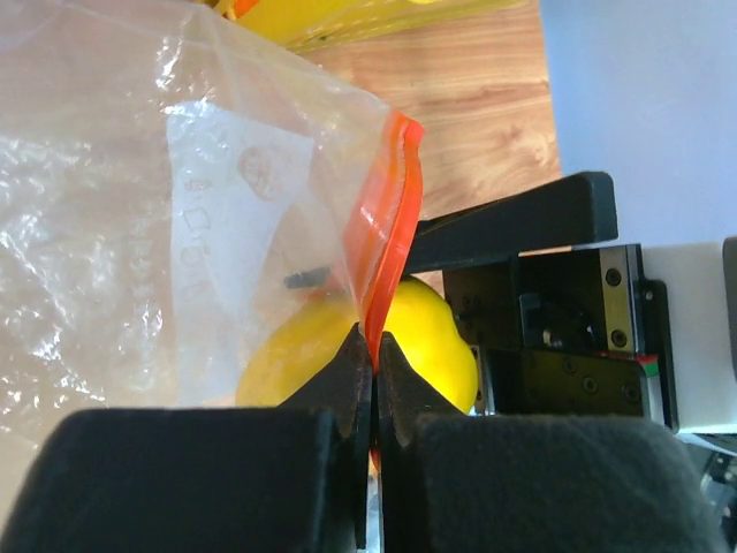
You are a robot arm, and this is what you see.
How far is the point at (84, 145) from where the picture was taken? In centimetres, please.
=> 27.4 cm
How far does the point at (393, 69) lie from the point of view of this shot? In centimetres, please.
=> 44.5 cm
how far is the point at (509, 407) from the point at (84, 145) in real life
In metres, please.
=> 0.286 m
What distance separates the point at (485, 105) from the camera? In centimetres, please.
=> 53.9 cm
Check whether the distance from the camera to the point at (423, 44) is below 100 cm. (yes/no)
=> yes
